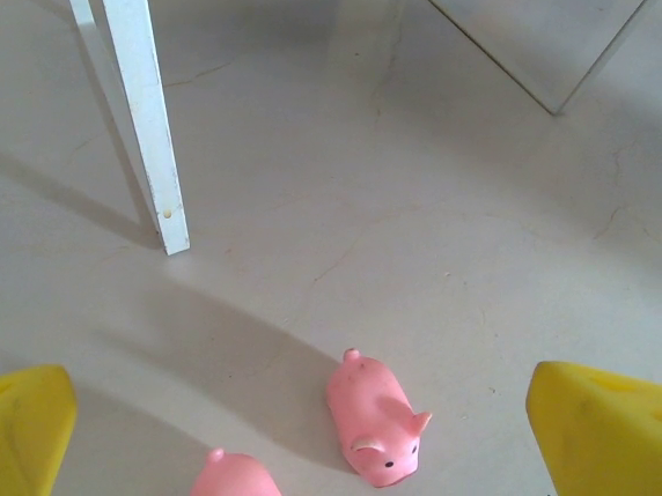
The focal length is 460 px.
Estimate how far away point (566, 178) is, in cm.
28.6
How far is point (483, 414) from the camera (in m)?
0.196
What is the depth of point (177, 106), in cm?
28.2
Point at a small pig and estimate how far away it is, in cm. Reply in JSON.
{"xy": [380, 429], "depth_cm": 16.3}
